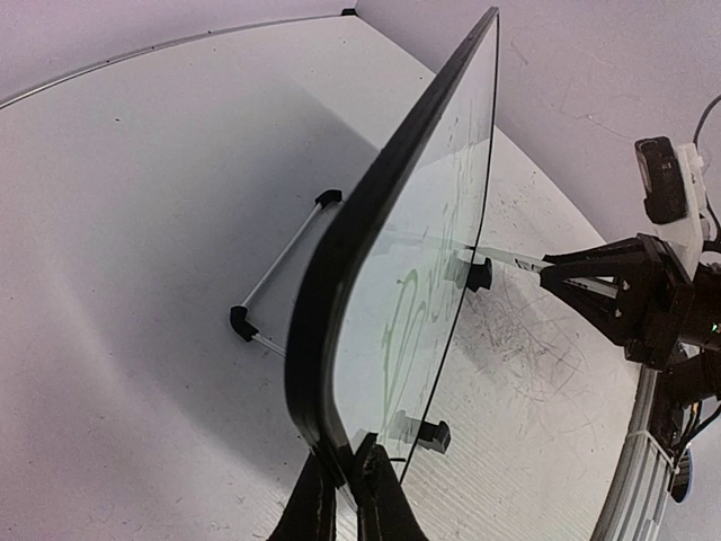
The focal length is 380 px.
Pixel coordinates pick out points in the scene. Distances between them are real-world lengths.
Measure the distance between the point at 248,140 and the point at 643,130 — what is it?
53.1 centimetres

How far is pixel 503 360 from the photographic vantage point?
1.053 ft

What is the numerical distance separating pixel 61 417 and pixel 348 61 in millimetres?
516

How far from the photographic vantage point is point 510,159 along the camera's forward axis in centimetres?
50.7

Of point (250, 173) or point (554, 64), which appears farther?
point (554, 64)

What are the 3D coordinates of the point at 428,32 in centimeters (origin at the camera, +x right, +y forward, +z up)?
(13.3, 56.4, 39.3)

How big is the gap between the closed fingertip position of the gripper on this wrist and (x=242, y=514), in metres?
0.154

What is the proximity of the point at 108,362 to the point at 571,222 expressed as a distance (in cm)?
56.5

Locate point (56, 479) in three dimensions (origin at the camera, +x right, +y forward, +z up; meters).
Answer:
(-0.175, 0.156, -0.129)

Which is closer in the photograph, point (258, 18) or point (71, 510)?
point (71, 510)

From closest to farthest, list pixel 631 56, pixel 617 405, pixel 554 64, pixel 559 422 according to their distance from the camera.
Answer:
pixel 559 422
pixel 617 405
pixel 631 56
pixel 554 64

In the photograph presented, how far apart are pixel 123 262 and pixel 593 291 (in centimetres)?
33.9

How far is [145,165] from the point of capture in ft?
0.942

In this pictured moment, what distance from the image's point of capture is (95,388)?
0.194 meters

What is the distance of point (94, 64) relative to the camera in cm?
34.8

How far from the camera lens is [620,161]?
1.536ft

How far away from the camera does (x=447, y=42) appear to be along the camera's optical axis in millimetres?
555

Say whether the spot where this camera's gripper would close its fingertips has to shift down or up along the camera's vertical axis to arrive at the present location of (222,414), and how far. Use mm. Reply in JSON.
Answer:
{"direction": "down", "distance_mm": 43}

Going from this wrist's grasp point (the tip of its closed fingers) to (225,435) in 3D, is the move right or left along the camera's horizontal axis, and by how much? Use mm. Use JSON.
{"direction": "left", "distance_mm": 78}

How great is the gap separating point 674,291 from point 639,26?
42.8 centimetres

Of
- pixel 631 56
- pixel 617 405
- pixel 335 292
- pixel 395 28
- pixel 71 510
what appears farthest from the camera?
pixel 395 28

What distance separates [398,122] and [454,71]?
1.187 ft

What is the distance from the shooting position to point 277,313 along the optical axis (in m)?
0.268

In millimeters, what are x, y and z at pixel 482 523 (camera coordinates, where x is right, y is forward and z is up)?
(101, 236, -199)

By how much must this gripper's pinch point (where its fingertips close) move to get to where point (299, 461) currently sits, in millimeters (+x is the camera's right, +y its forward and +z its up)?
(-33, 127, -74)

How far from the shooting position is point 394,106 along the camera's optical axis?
1.512 ft
